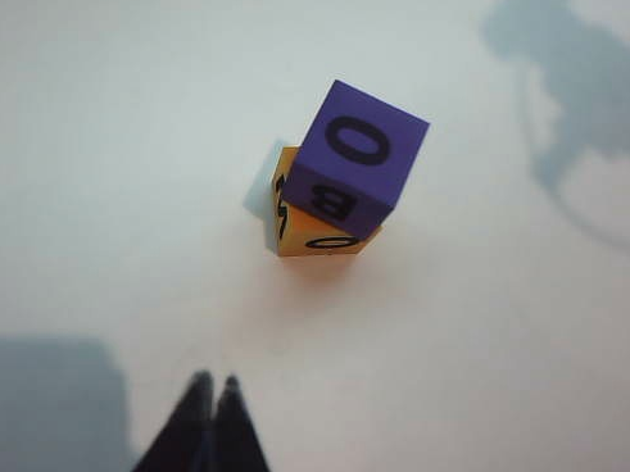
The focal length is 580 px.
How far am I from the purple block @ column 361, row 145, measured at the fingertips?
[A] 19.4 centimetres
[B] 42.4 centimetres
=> A
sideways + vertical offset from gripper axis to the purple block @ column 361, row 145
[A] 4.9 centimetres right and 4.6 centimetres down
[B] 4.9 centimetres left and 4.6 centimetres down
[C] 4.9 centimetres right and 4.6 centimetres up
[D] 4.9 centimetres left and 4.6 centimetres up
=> A
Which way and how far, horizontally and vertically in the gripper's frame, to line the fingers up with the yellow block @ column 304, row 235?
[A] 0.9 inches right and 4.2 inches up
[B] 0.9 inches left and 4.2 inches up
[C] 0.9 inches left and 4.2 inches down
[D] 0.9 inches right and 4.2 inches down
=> D
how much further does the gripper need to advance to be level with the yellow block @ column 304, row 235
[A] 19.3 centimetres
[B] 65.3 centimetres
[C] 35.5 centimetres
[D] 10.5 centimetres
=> A
